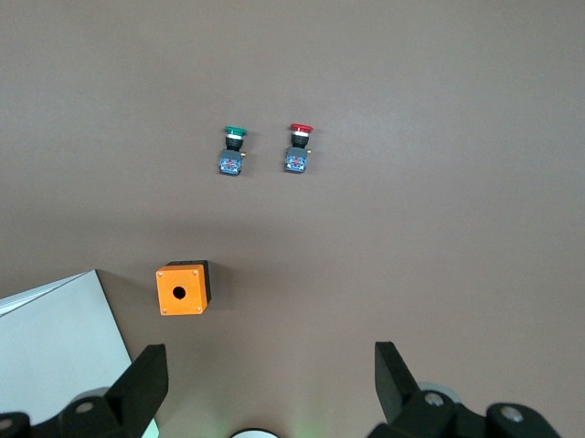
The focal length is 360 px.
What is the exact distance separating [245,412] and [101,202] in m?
0.485

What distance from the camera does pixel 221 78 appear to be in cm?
59.6

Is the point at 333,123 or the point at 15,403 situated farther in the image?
the point at 333,123

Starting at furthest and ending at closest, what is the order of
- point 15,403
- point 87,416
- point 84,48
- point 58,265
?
point 58,265 > point 84,48 > point 15,403 > point 87,416

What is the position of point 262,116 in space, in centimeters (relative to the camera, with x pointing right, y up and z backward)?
(-5.4, 17.8, -60.4)

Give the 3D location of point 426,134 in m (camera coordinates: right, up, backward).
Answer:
(0.226, 0.148, -0.605)

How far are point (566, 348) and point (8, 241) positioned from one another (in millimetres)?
1056

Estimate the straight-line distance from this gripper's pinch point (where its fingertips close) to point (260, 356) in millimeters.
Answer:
548

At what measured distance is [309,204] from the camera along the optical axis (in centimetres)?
62.6

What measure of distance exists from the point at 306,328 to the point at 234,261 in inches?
7.24

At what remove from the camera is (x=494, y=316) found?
0.653 m

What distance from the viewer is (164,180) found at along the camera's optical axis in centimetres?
62.3

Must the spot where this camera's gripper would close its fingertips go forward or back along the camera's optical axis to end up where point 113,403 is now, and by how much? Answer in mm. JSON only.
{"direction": "back", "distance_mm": 50}

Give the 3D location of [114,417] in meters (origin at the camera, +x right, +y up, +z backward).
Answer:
(-0.052, -0.057, -0.101)

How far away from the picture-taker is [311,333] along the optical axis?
663 millimetres

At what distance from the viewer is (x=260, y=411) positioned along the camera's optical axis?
27.18 inches

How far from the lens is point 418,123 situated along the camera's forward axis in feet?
1.976

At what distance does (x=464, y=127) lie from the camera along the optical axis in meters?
0.602

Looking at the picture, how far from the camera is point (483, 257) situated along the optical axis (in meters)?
0.636

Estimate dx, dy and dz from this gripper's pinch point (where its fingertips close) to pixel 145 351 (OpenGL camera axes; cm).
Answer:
(-4.9, 0.7, 2.2)

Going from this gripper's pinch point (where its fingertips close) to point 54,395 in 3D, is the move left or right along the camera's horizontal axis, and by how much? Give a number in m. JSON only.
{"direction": "left", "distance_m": 0.307}

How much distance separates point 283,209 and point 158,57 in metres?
0.333

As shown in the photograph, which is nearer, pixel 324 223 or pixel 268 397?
pixel 324 223

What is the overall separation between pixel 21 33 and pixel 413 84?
0.664 m

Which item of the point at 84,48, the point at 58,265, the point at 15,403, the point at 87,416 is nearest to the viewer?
the point at 87,416

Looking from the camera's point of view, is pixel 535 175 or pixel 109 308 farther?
pixel 109 308

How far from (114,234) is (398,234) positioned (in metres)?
0.512
